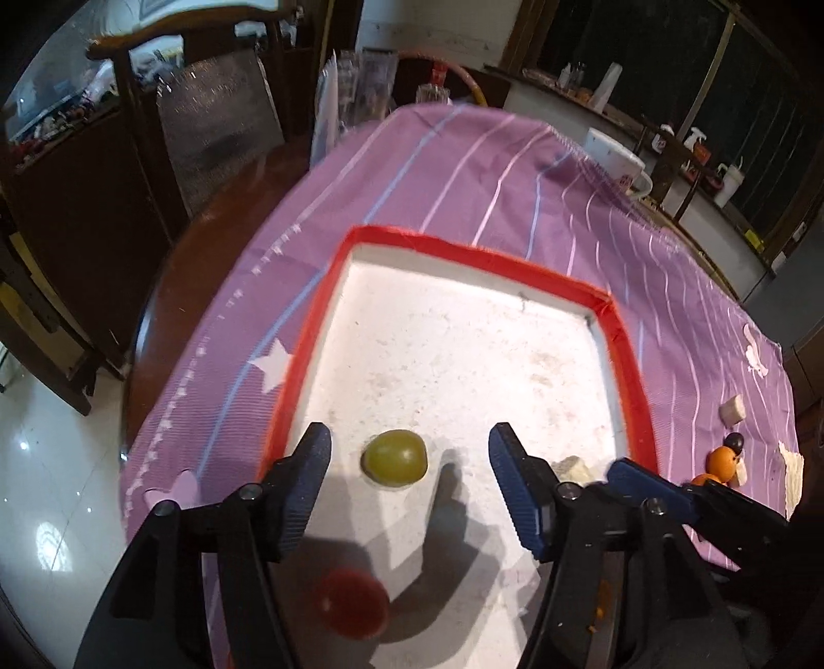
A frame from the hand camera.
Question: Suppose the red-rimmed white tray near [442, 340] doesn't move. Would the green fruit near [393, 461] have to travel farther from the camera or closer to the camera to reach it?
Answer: Farther.

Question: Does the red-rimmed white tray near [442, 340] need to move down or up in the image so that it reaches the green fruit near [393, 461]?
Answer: Down.

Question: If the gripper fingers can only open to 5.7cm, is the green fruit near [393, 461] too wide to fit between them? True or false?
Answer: False.

